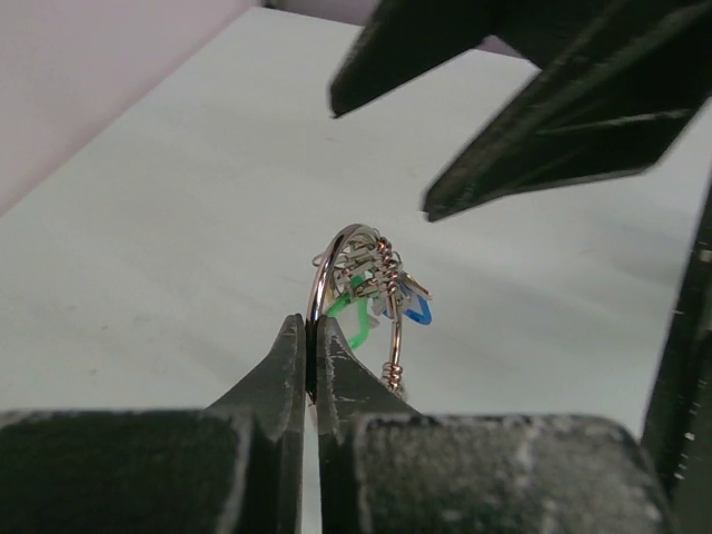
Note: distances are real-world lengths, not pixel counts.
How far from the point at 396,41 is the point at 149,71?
0.645 m

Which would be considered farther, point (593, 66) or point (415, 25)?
point (415, 25)

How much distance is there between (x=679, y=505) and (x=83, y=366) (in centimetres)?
49.4

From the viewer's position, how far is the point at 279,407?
7.8 cm

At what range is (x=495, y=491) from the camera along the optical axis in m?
0.032

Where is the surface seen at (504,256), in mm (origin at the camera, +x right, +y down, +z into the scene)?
(143, -10, 476)

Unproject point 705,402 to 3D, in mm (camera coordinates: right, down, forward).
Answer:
(265, 103, 382)

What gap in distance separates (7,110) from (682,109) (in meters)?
0.655

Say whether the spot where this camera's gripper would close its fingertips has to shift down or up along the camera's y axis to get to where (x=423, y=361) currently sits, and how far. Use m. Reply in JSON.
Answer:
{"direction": "down", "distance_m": 0.062}

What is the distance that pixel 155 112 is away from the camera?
65.7 cm

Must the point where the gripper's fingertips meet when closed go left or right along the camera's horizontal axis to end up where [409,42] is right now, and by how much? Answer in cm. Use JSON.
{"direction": "right", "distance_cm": 3.2}

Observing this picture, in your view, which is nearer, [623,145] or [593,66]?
[593,66]

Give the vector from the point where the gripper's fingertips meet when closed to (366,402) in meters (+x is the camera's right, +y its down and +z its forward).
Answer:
(0.015, 0.004, -0.067)

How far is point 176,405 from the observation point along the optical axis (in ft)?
1.337

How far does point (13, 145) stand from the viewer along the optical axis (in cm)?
55.4

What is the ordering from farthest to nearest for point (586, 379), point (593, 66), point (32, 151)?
point (32, 151)
point (586, 379)
point (593, 66)

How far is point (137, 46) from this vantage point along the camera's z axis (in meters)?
0.653

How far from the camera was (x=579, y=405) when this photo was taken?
390 millimetres

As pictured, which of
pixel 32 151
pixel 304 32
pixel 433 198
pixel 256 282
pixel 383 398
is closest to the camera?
pixel 383 398

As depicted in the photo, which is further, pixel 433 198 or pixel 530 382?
pixel 530 382

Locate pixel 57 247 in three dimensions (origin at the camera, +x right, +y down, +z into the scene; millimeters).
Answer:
(-344, -22, 524)

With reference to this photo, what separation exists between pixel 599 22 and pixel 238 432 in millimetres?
133

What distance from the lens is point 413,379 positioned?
41.0 cm

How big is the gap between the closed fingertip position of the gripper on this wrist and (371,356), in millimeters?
282

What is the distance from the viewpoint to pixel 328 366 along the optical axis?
10.0cm

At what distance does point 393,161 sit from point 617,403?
0.330m

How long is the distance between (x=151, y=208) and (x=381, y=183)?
270mm
